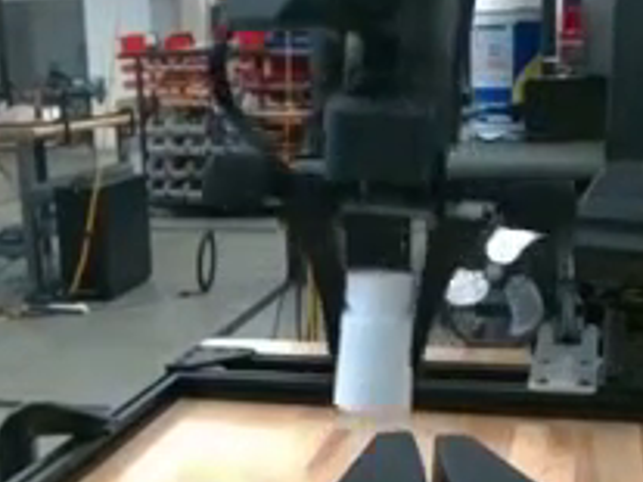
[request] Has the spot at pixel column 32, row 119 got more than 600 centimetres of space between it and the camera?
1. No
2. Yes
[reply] 1
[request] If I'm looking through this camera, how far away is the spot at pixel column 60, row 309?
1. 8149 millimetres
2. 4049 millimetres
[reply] 2
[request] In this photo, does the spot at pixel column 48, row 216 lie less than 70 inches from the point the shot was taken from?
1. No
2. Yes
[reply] 1
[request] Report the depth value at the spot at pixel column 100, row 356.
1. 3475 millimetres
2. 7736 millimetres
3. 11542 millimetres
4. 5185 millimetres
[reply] 1
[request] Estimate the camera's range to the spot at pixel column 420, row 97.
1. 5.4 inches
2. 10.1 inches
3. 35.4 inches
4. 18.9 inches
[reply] 4
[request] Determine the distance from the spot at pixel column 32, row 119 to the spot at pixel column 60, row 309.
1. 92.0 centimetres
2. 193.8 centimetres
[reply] 1
